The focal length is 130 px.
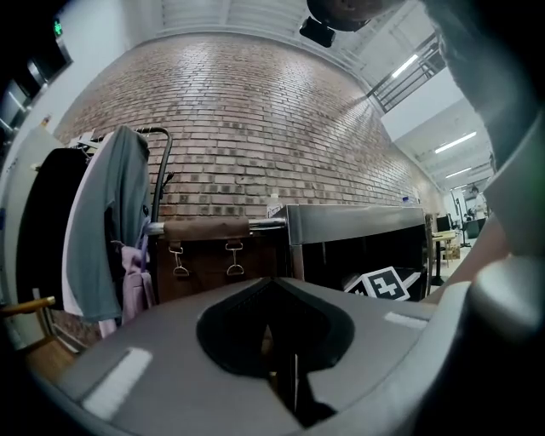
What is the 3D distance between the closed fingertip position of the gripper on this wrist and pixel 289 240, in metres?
0.122

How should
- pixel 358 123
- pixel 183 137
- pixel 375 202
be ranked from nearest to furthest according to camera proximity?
pixel 183 137
pixel 375 202
pixel 358 123

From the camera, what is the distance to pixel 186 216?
23.17 inches

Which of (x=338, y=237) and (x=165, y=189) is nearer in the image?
(x=338, y=237)

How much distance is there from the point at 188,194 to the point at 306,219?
25.35 inches

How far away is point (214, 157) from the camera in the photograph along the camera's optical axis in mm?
686

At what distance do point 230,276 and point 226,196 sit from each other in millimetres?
530

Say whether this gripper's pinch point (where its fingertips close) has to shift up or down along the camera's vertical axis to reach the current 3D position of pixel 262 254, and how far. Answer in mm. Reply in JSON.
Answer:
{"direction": "down", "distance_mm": 23}

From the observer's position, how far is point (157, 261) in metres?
0.205

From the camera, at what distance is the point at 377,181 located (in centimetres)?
118.9

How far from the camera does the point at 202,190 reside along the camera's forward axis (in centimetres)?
63.6

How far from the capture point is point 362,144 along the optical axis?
1251 millimetres

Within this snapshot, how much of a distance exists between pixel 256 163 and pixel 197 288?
728 mm

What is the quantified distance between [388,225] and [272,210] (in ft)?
1.302

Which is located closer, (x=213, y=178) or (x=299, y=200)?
(x=213, y=178)

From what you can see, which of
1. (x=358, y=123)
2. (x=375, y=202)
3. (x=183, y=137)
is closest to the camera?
(x=183, y=137)

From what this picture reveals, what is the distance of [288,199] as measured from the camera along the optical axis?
30.64 inches

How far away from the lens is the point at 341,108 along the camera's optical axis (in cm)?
130.7

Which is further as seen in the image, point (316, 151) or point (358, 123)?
point (358, 123)

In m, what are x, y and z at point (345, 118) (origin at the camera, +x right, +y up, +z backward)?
(0.911, 1.225, -1.265)

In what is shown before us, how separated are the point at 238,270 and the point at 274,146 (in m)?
0.847

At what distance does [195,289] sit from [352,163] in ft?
4.716

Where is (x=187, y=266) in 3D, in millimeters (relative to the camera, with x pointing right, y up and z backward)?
(-157, -94, -203)

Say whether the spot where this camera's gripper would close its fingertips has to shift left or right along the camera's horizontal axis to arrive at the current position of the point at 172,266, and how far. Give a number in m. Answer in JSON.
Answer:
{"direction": "left", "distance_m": 0.200}

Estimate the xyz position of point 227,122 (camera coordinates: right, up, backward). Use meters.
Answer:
(-0.315, 0.656, -0.755)

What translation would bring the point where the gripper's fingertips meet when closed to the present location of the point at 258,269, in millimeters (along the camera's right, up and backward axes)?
(-36, -52, -130)

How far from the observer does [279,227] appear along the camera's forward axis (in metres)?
0.244
